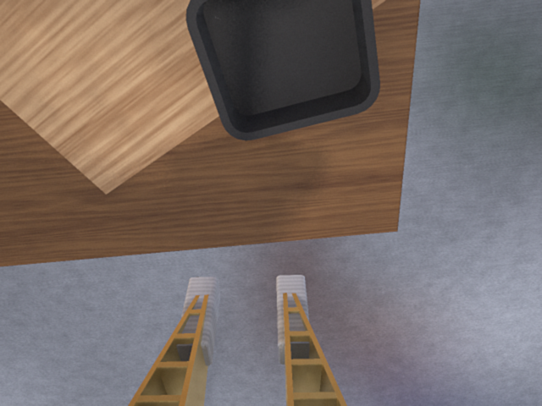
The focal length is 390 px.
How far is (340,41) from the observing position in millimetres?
309

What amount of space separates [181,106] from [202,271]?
1324mm

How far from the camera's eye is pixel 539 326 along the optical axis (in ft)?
5.97

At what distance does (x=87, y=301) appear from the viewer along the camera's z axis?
5.559 feet

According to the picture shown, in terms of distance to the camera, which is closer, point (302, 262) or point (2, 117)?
point (2, 117)

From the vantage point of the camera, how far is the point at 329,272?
5.283 ft

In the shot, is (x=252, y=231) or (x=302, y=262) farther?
(x=302, y=262)

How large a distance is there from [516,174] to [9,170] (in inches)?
58.10

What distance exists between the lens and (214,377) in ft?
6.67

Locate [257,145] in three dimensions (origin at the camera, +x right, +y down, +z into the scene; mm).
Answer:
(-13, -54, 365)

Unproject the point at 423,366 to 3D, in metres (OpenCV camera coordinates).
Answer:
(0.786, 0.843, 1.997)

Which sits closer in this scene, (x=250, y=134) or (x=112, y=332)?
(x=250, y=134)

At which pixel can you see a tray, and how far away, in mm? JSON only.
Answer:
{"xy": [285, 61], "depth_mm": 317}

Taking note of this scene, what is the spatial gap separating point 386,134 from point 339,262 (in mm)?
1268

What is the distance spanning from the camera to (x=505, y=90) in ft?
3.87

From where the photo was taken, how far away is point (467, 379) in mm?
2067

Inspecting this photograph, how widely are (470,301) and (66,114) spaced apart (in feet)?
5.95

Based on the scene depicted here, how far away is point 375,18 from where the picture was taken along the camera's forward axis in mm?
303
